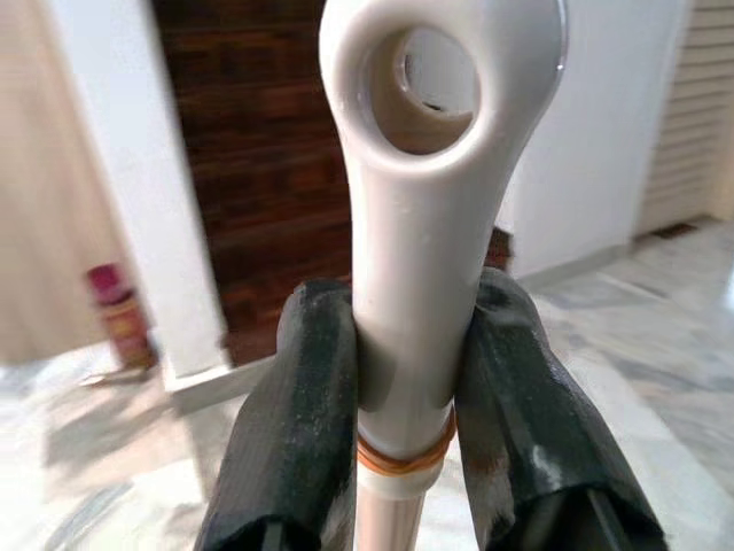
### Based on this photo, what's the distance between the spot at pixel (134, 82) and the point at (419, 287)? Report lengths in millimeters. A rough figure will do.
Just about 953 mm.

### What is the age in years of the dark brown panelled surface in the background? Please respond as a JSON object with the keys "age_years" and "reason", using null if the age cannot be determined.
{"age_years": null, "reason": "The age of the surface cannot be determined from the photo."}

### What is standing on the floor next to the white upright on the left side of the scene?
A blurred red and yellowish container with a dark pink top is standing next to the white upright.

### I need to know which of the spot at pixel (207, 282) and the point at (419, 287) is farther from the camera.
The more distant is the spot at pixel (207, 282).

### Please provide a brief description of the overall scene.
A gripper with two dark fingers is holding a glossy, pale handle that has a round hole at its top and an orange band around its lower part. The blurred background shows an indoor area with a light, marble-patterned floor, white walls and a dark brown surface.

